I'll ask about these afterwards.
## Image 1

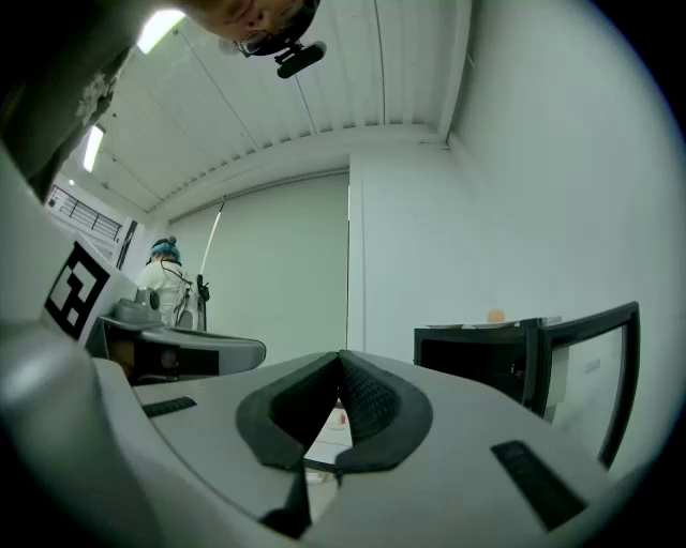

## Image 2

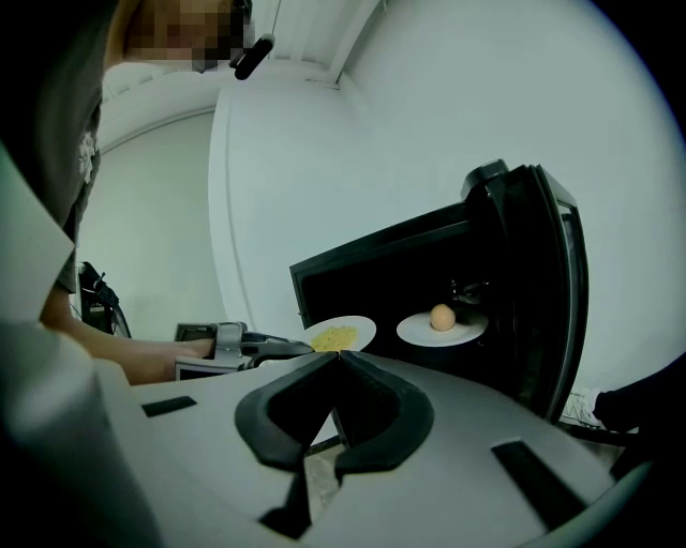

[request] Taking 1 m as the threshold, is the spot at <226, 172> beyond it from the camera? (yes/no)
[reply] No.
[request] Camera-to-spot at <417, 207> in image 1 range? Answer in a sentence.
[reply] The spot at <417, 207> in image 1 lies at roughly 1.13 m from the camera.
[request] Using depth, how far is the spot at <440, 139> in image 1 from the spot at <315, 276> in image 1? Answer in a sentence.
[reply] The segment joining the spot at <440, 139> in image 1 and the spot at <315, 276> in image 1 has a length of 1.94 m.
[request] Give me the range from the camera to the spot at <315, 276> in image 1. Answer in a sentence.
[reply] The camera sees the spot at <315, 276> in image 1 at a depth of 1.27 m.
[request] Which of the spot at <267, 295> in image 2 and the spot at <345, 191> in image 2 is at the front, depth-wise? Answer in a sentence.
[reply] Comparing the spot at <267, 295> in image 2 and the spot at <345, 191> in image 2, the smaller distance from the camera belongs to the spot at <267, 295> in image 2.
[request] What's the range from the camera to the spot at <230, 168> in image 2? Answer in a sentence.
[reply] The camera sees the spot at <230, 168> in image 2 at a depth of 0.62 m.
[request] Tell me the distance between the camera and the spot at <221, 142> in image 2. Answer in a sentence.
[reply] The range from the camera to the spot at <221, 142> in image 2 is 0.60 m.
